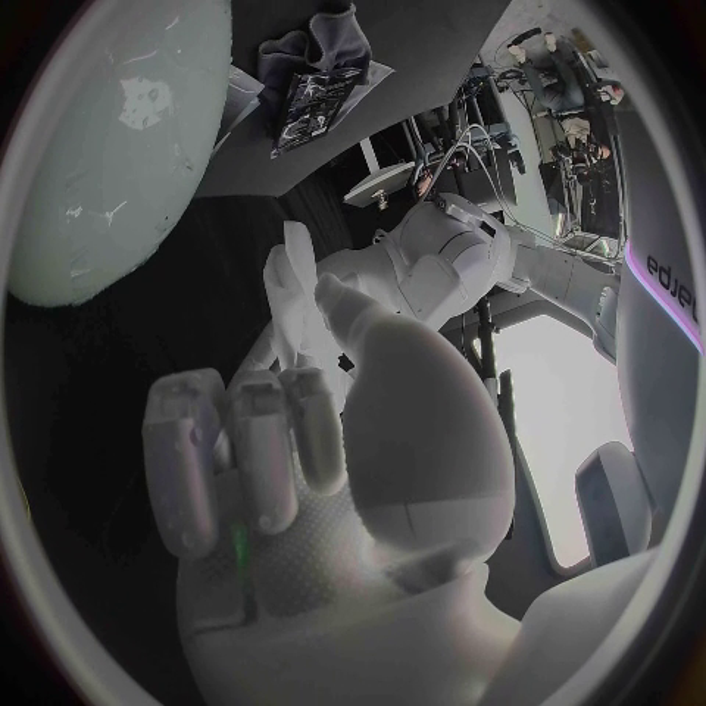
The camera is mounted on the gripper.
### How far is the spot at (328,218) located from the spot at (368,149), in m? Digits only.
0.82

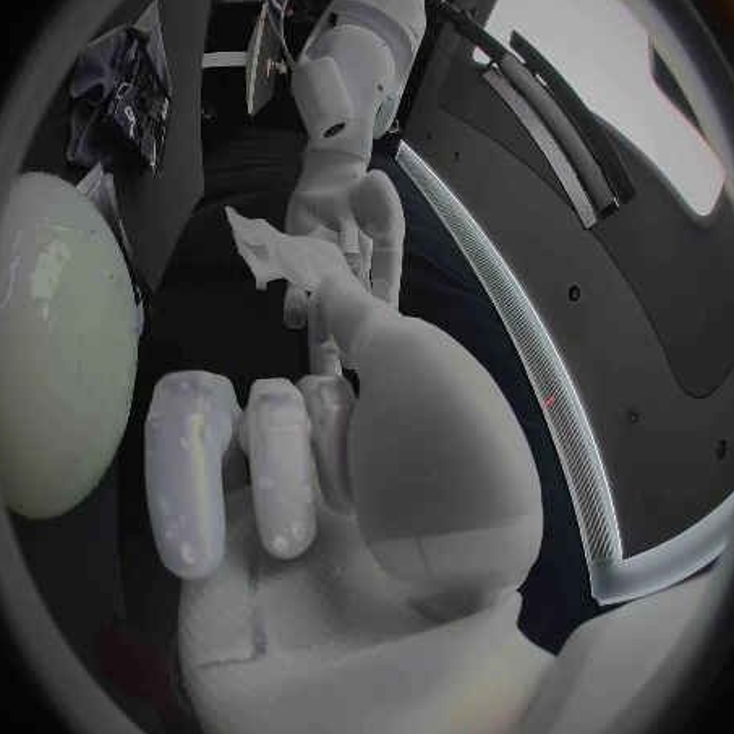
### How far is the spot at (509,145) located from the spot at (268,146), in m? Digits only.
1.96

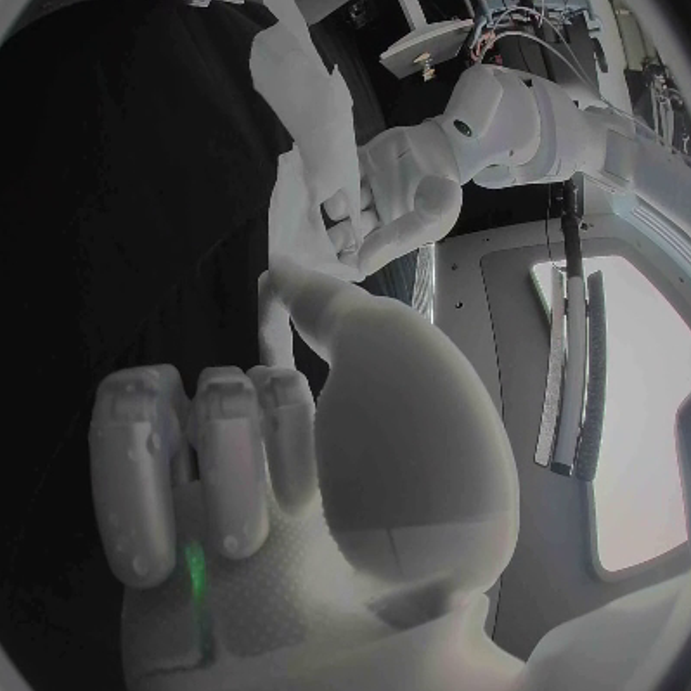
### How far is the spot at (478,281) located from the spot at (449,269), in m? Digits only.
0.41

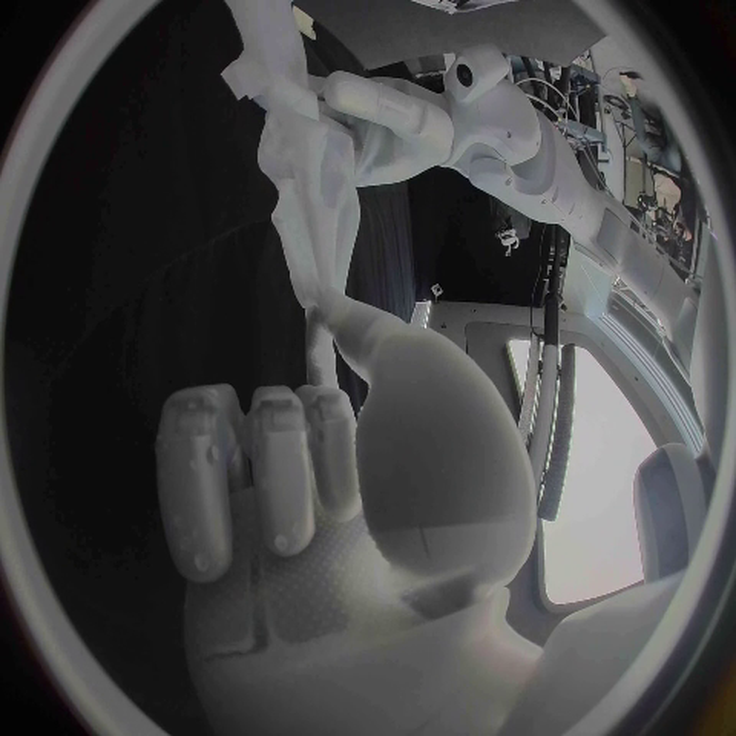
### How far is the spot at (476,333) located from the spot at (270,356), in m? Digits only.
2.37

